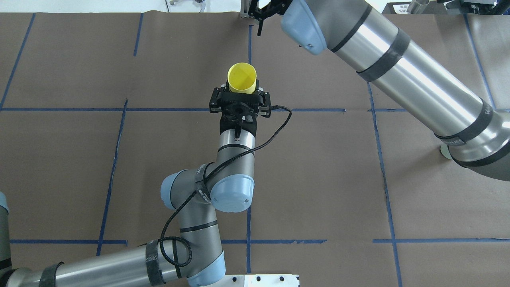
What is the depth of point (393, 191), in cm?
80.9
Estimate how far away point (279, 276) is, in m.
0.717
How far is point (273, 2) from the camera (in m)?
0.521
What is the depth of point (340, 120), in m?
0.890
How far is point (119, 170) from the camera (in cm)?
82.2
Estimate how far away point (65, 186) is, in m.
0.798
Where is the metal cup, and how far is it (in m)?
(416, 7), 1.077 m
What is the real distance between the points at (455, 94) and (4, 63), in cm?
127.5
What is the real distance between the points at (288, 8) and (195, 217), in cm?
39.0
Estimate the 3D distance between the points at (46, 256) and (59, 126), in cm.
37.8
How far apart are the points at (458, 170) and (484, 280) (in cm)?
29.5
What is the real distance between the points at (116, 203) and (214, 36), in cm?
64.0
